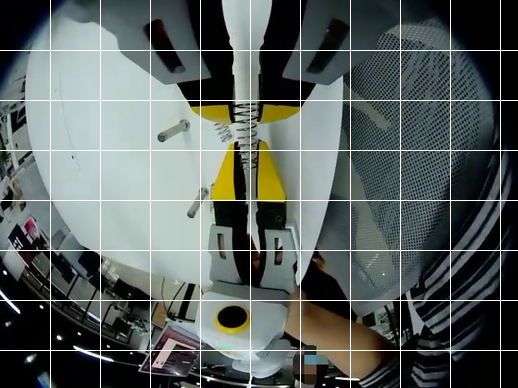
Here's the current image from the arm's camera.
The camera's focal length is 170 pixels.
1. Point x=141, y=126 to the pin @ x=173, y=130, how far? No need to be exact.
approximately 9 centimeters
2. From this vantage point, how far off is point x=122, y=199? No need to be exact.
approximately 31 centimeters
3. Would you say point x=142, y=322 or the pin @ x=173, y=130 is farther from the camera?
point x=142, y=322
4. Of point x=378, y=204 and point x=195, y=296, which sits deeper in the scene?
point x=195, y=296
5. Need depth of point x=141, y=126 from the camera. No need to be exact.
approximately 21 centimeters
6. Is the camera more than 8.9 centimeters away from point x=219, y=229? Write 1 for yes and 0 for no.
1
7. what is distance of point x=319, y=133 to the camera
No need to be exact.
approximately 19 centimeters
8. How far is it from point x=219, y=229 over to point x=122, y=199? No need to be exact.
approximately 32 centimeters
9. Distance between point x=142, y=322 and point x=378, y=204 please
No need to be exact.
approximately 533 centimeters
